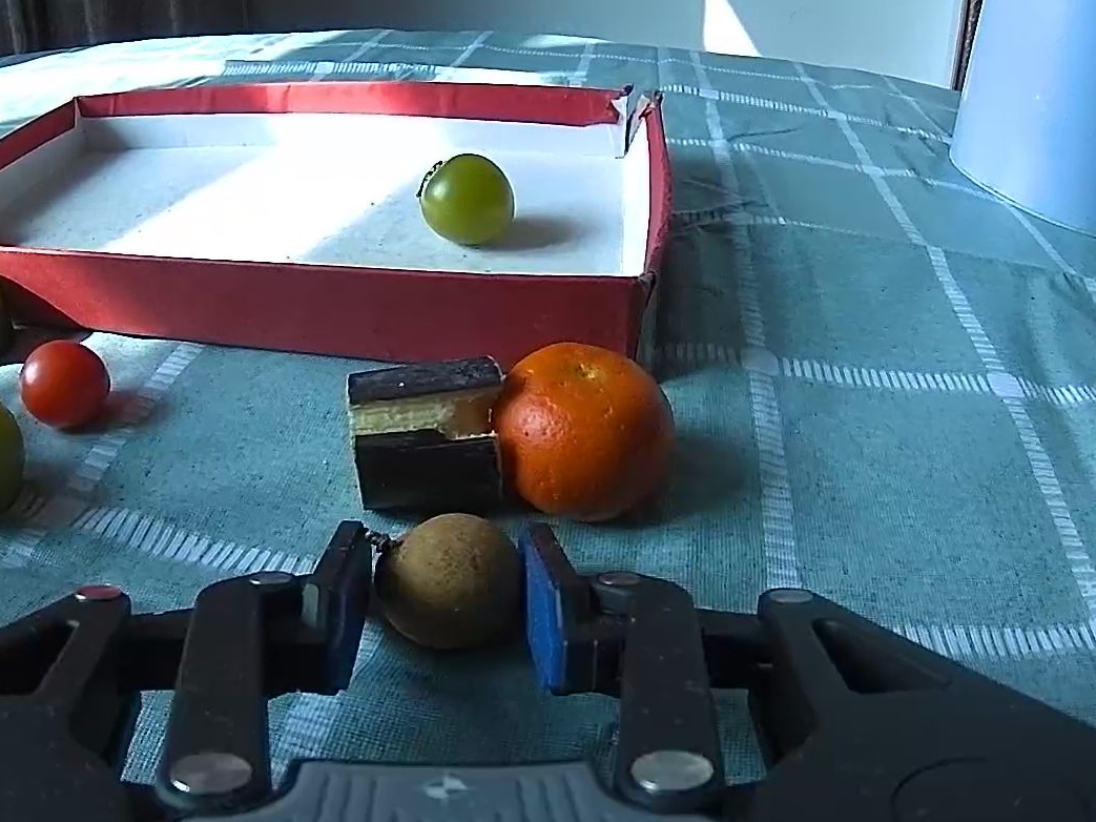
the green grape-like fruit at (464, 196) span across	3.6 cm
spatial distance the red tomato at (62, 381) to the pale blue kettle at (1067, 106)	49.7 cm
grip width for the orange	4.2 cm
